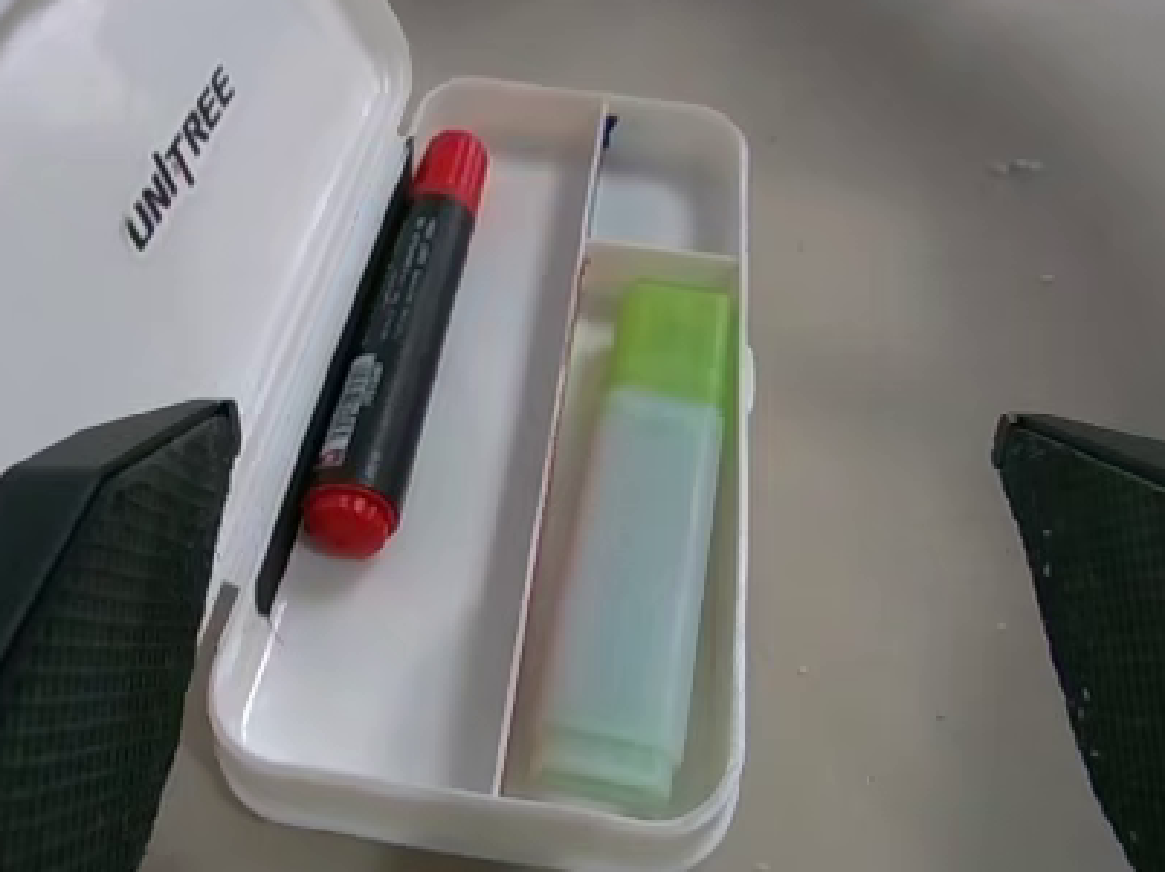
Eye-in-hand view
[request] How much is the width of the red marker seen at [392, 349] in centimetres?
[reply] 1.7
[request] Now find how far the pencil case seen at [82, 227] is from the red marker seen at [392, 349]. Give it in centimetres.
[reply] 6.7
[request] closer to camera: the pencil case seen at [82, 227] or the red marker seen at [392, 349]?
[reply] pencil case
